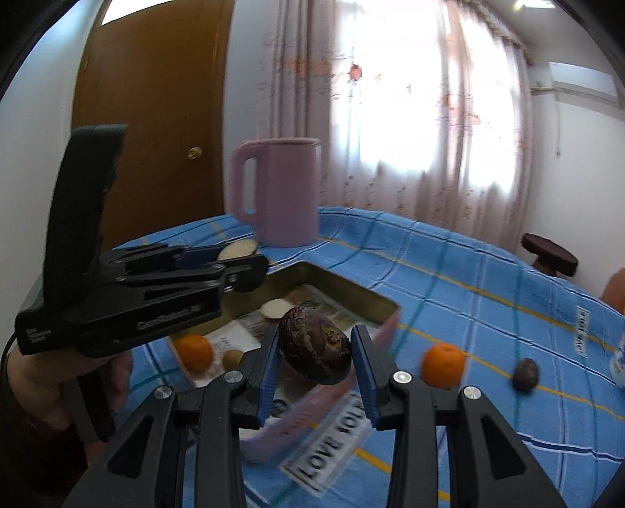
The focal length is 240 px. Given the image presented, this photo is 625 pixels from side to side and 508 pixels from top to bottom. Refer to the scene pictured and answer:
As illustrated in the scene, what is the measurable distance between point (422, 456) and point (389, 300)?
205mm

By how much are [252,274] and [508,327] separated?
338 millimetres

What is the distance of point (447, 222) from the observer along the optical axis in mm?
1364

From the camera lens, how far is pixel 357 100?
0.904 meters

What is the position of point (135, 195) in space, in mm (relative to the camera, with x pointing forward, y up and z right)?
(801, 324, -792)

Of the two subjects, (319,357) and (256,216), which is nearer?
(319,357)

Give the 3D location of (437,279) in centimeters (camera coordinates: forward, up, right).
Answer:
(36.5, -1.7, 20.4)

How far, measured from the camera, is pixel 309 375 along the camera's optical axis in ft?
0.333

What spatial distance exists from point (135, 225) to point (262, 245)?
2.689 ft

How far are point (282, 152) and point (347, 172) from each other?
74.5 cm

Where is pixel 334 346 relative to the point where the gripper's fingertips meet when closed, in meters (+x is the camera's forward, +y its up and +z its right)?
(-0.024, 0.001, 0.008)

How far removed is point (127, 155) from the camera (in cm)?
70.1

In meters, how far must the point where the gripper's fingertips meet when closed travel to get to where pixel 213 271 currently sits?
0.070

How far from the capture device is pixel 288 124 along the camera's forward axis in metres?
0.873

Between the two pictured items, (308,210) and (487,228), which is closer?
(308,210)

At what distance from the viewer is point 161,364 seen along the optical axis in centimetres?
19.2

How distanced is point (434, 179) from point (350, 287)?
1.288 meters

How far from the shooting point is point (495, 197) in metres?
1.509

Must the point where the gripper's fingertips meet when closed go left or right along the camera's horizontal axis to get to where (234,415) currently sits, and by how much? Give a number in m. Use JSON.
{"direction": "left", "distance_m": 0.027}

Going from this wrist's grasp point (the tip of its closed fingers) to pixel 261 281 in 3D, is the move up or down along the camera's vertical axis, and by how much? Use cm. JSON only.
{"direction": "up", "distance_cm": 2.7}

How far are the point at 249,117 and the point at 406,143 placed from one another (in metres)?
0.819

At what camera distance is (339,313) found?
289 millimetres

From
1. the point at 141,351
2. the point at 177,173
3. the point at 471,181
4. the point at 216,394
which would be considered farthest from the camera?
the point at 471,181

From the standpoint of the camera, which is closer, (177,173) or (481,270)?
(481,270)

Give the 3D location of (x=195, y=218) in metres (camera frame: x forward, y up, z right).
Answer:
(1.030, 0.244, -0.572)

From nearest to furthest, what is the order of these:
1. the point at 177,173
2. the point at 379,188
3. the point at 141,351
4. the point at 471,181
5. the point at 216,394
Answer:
the point at 216,394
the point at 141,351
the point at 177,173
the point at 379,188
the point at 471,181

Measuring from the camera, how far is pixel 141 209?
2.774 feet
